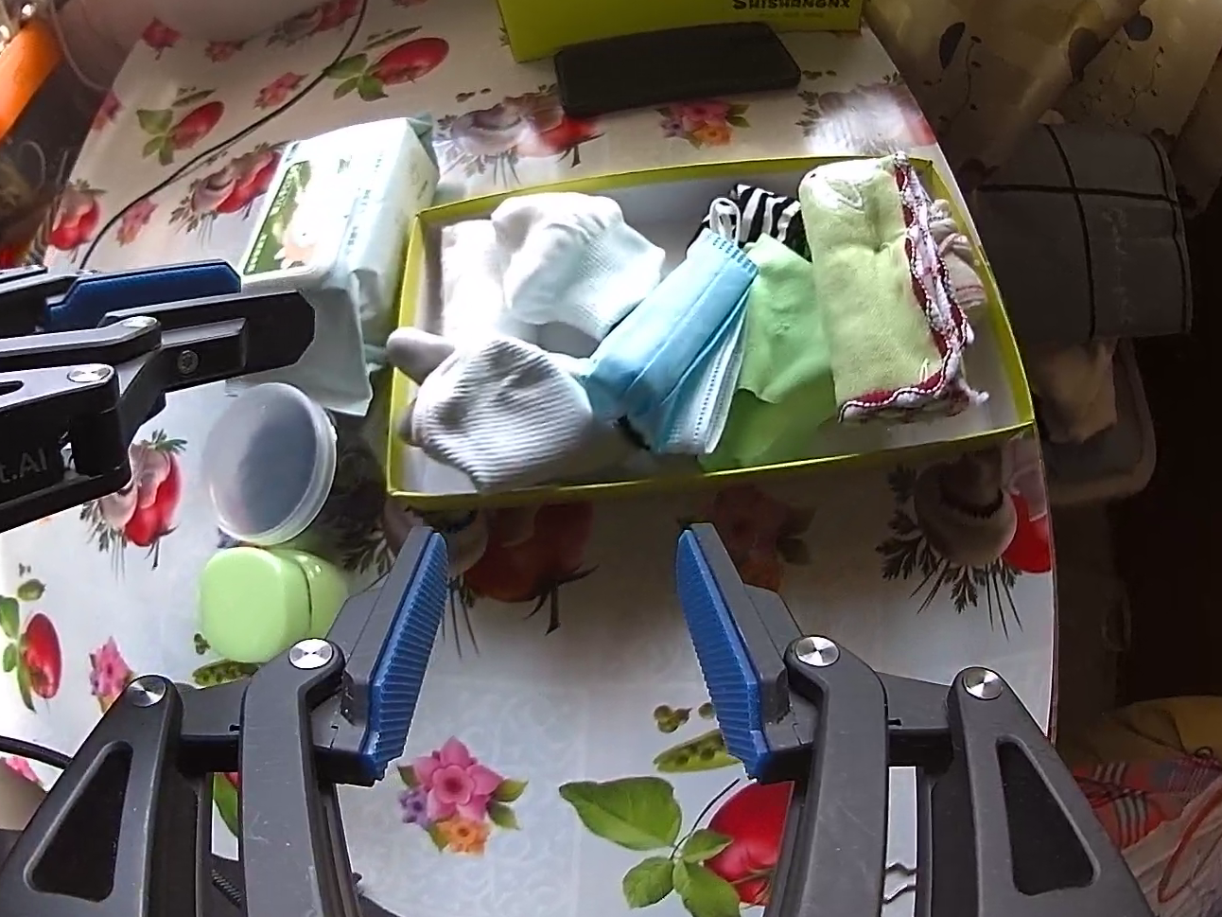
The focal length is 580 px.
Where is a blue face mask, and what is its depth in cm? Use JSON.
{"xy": [661, 372], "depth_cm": 19.2}
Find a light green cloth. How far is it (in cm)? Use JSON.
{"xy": [881, 346], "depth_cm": 18.3}
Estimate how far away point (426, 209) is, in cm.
32.1
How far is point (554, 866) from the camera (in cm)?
18.8
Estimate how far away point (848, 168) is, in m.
0.212
